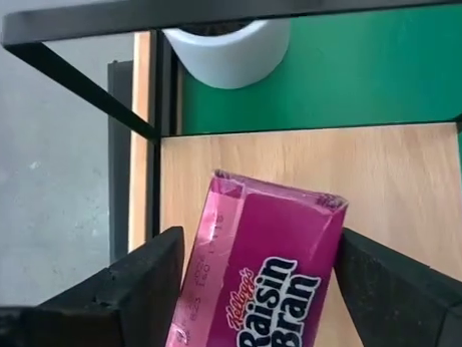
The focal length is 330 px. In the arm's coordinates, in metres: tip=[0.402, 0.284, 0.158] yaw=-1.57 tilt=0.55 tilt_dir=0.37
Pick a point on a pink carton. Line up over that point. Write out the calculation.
Pink carton: at (268, 262)
Spot straight below the gripper: (259, 240)
Gap right in the image ≈ 0.005 m
Gap up in the image ≈ -0.006 m
Image right, in the arm's axes = (cos(yaw), sin(yaw)) = (cos(-1.57), sin(-1.57)) = (0.001, -1.000)
Image up, in the arm's axes = (-sin(yaw), cos(yaw)) = (1.000, 0.001)
Move = gap right · image right + gap up · image up = 0.005 · (0.001, -1.000) + (-0.006) · (1.000, 0.001) = (-0.006, -0.005) m
Target = tip + move = (0.402, 0.284) + (-0.006, -0.005) = (0.396, 0.279) m
Length of the move = √((-0.006)² + (-0.005)²) = 0.008 m
Lined up to begin with (within 0.02 m)? 0.008 < 0.02, so yes
